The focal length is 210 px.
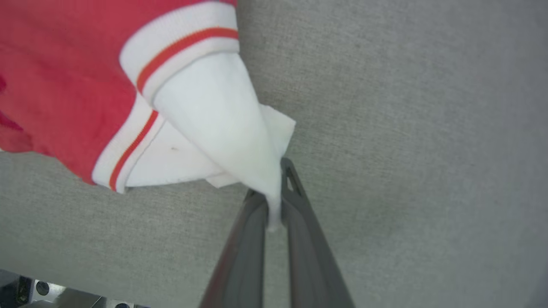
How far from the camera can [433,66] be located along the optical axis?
0.142 meters

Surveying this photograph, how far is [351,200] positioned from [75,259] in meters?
0.194

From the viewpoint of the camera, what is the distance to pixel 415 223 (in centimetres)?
15.5

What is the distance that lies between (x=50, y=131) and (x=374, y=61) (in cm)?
20.0

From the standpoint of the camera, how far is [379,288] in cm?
15.9

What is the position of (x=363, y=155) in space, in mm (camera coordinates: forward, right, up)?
(142, 62, -2)

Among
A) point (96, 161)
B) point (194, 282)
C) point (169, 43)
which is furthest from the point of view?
point (194, 282)

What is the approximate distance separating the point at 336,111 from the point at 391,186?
68mm

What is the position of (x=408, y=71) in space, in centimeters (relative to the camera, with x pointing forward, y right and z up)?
(14.0, 9.3, 5.5)

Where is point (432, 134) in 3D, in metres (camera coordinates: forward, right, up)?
(0.147, 0.114, 0.012)

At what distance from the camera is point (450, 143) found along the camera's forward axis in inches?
5.87

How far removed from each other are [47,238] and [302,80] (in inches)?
7.88

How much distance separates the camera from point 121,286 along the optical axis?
0.141 metres

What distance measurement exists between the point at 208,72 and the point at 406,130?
0.444 ft

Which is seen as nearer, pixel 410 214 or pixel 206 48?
pixel 206 48

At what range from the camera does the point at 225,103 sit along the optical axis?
0.081 m

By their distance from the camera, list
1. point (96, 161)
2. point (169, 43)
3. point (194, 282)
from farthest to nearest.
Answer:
1. point (194, 282)
2. point (96, 161)
3. point (169, 43)

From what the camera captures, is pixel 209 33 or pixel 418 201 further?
pixel 418 201

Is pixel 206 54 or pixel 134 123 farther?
pixel 134 123

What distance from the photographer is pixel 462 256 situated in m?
0.164

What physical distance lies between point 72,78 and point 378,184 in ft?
0.653

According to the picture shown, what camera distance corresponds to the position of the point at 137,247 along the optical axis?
0.137 m

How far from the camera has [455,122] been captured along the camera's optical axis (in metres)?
0.148
